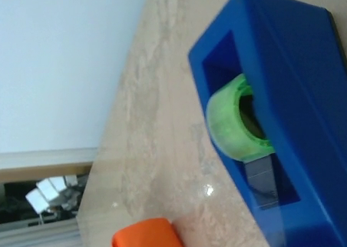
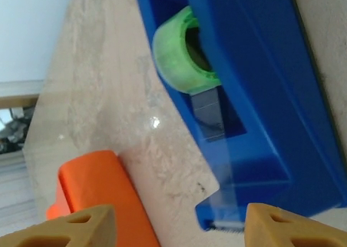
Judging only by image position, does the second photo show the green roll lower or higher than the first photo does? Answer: higher
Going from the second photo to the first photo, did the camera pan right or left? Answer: left
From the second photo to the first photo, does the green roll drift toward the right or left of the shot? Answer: right
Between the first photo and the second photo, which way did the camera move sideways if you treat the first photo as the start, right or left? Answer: right
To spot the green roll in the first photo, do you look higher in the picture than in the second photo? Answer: no
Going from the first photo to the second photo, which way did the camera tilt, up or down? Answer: down
